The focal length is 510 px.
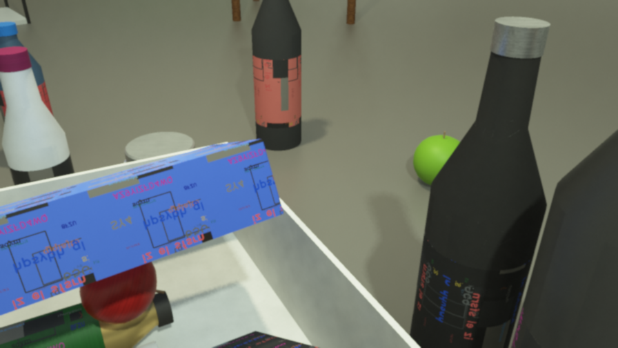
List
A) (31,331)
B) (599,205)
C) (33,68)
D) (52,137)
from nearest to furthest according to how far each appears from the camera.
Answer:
(599,205), (31,331), (52,137), (33,68)

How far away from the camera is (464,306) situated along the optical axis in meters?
0.35

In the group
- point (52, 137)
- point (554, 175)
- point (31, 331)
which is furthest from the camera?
point (554, 175)

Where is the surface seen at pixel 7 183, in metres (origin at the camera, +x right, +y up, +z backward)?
(-0.433, -0.013, -0.727)

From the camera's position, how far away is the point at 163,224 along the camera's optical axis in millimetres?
326

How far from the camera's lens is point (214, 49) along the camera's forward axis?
137.6 centimetres

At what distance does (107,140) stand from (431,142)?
533 mm

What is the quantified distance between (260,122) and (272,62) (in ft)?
0.34

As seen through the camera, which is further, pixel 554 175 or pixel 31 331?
pixel 554 175

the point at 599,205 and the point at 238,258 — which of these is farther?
the point at 238,258

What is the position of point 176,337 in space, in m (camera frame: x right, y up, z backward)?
(-0.124, -0.152, -0.472)

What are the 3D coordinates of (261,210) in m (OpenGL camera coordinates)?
(-0.033, -0.025, -0.350)

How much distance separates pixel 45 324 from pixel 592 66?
1313 mm

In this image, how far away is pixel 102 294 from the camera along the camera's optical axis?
1.256 feet

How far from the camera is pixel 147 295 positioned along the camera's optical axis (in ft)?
1.32

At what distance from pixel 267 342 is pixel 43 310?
27.3cm

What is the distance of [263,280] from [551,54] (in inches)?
45.70

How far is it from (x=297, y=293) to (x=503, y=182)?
22.8 cm

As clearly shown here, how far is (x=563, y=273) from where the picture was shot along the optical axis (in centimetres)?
24.6

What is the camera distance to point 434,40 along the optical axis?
1.48 meters

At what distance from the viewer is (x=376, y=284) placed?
21.42 inches

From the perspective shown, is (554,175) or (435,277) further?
(554,175)

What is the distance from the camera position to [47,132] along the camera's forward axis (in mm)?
518
